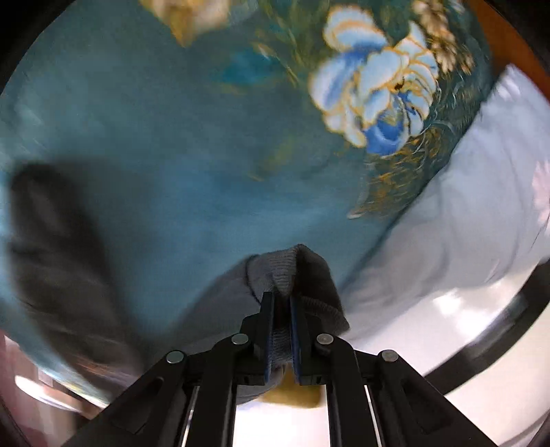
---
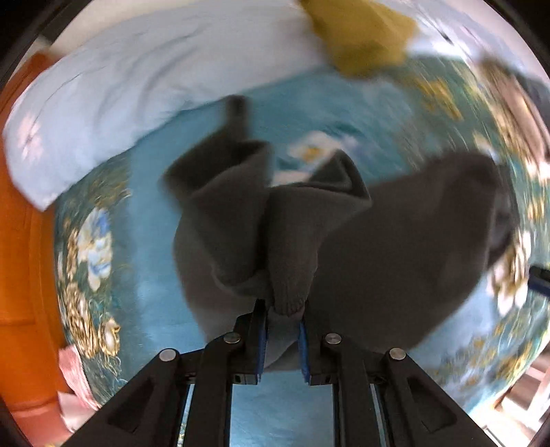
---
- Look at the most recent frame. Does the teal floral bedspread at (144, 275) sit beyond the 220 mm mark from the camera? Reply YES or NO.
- YES
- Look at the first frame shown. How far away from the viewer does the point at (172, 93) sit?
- 123 mm
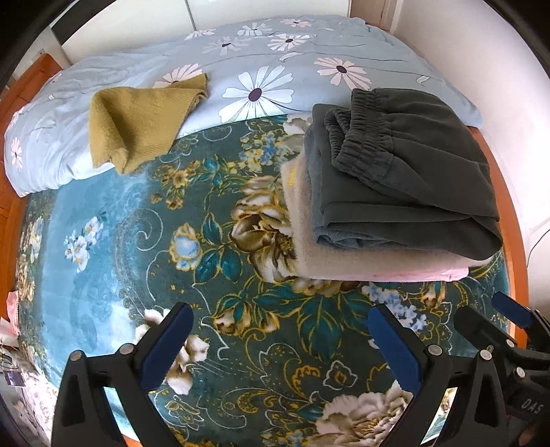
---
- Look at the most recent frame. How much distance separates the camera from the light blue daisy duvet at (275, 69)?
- 383 mm
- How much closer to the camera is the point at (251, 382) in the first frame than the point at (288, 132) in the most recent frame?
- 335 mm
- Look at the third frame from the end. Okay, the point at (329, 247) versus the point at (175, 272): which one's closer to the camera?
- the point at (175, 272)
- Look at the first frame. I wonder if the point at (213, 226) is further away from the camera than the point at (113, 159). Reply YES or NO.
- YES
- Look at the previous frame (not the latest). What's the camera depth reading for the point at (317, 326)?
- 79 mm
